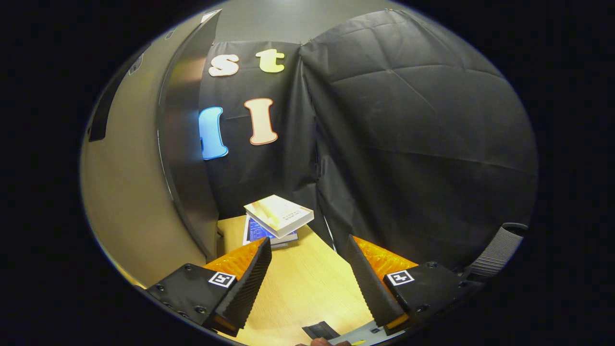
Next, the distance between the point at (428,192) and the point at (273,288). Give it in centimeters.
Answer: Estimated: 60.3cm.
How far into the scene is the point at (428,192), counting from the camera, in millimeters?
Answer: Somewhere near 407mm.
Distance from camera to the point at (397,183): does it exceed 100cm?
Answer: No.
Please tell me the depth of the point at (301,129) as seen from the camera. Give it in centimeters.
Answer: Depth: 90.6cm.
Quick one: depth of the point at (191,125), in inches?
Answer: The point at (191,125) sits about 12.8in away.
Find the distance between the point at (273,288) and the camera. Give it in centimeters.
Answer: Roughly 30.5cm from the viewpoint.
